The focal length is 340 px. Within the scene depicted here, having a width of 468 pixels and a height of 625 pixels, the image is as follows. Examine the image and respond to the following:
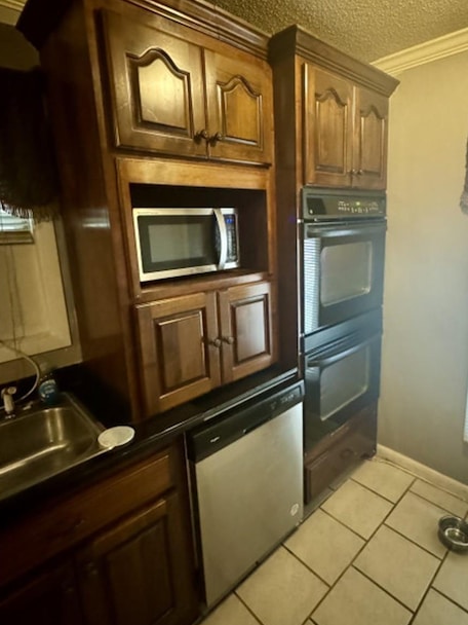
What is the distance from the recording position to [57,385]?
60.9 inches

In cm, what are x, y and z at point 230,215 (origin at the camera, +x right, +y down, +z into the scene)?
(-1, -41, 141)

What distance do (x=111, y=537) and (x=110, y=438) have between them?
0.96ft

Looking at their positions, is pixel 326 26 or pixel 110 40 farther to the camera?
pixel 326 26

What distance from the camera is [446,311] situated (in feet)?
5.86

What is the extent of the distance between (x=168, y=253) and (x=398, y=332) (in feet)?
4.93

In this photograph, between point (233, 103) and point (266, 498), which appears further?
point (266, 498)

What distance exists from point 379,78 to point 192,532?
2.22 metres

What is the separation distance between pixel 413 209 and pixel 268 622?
2.05 metres

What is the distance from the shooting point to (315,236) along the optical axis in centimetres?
149

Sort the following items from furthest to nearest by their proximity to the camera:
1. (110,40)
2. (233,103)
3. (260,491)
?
1. (260,491)
2. (233,103)
3. (110,40)

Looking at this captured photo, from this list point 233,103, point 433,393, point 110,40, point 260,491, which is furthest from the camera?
point 433,393

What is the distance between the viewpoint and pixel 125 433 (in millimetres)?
1171

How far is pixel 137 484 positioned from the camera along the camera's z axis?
117cm

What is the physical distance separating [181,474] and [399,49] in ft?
7.40

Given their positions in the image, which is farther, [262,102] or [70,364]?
[70,364]

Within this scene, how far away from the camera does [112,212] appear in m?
1.07

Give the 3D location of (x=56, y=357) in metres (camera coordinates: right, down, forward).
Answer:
(-0.74, 0.18, 1.57)

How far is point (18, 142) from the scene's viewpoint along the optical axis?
4.24ft

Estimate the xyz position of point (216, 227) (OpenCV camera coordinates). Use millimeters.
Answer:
(-62, -342, 1341)

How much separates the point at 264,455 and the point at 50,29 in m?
1.74

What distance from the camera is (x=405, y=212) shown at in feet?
6.00

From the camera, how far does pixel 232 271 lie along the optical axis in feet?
4.89
